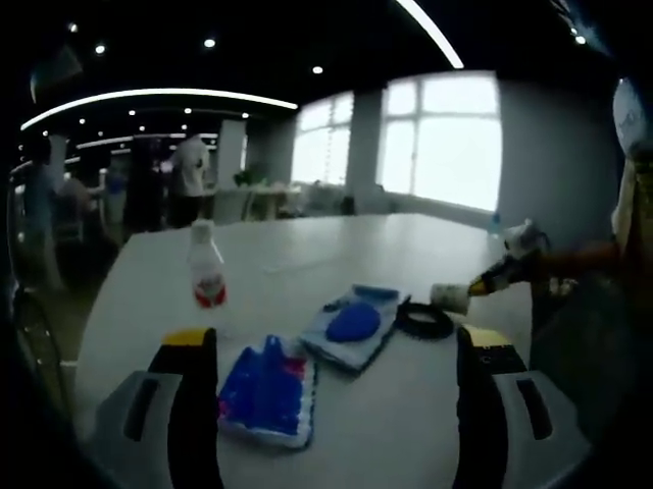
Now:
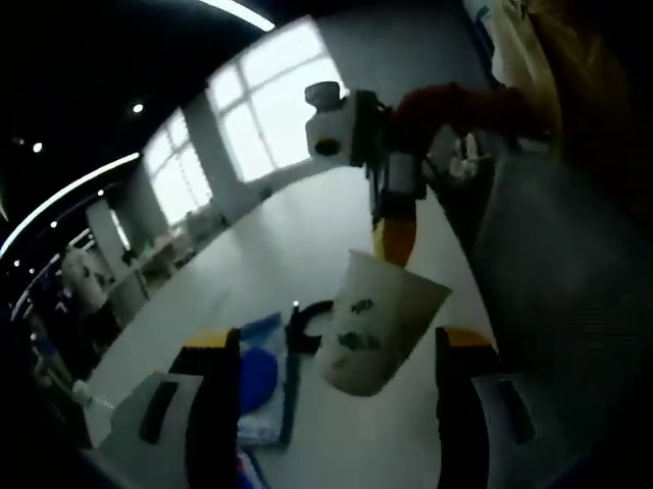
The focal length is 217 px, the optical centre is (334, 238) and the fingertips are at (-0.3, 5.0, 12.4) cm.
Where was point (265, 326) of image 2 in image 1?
[379, 295]
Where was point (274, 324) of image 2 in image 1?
[390, 298]
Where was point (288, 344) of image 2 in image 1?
[396, 315]
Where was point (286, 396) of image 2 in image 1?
[380, 344]
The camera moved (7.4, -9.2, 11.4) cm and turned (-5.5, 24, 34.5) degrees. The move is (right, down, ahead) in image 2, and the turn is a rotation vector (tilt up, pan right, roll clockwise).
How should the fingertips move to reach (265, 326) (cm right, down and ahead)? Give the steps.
Match in image 1: (379, 295)
Lens distortion: too large to triangulate
Depth by eye ≈ 31.7 cm
Right of the camera ≈ -11.1 cm
Down from the camera ≈ 14.2 cm
From the fingertips = (right, down, depth) − fingertips = (-11.1, 14.2, 31.7) − (-0.3, 5.0, 12.4) = (-10.8, 9.2, 19.3) cm
Is that point where the fingertips would close? no
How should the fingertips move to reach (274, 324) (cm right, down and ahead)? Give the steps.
Match in image 1: (390, 298)
Lens distortion: too large to triangulate
Depth by eye ≈ 31.5 cm
Right of the camera ≈ -9.5 cm
Down from the camera ≈ 13.6 cm
From the fingertips = (right, down, depth) − fingertips = (-9.5, 13.6, 31.5) − (-0.3, 5.0, 12.4) = (-9.2, 8.6, 19.1) cm
Is that point where the fingertips would close? no
